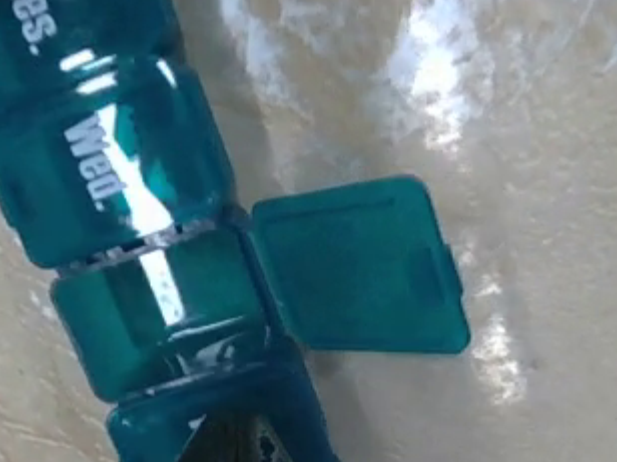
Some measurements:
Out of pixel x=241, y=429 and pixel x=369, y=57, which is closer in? pixel x=241, y=429
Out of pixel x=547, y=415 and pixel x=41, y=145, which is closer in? pixel x=41, y=145
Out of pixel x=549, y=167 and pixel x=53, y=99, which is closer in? pixel x=53, y=99
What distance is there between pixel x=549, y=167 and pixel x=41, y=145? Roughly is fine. 10 centimetres
